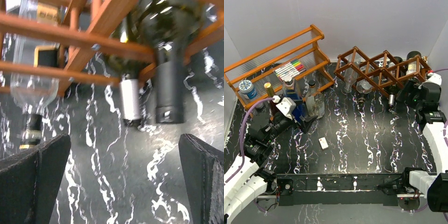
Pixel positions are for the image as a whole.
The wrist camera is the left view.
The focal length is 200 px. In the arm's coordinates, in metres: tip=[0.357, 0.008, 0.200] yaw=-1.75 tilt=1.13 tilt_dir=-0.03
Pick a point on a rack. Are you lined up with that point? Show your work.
Rack: pixel (30, 28)
Going straight down, the gripper lands at: (166, 150)
Offset right in the picture: about -0.081 m
Offset up in the picture: about 0.097 m
Picture right, in the arm's axes = (cos(yaw), sin(yaw)) = (cos(-1.75), sin(-1.75)) = (-0.178, -0.984)
Picture up, in the arm's axes = (-sin(yaw), cos(yaw)) = (0.984, -0.178)
Move = offset right * picture right + offset up * picture up = -0.081 * (-0.178, -0.984) + 0.097 * (0.984, -0.178) = (0.110, 0.062) m
Target = tip + move = (0.357, 0.008) + (0.110, 0.062) = (0.467, 0.070) m
Distance to move = sqrt(0.110^2 + 0.062^2) = 0.126 m
Lined up (within 0.02 m)? 0.126 >= 0.02, so no
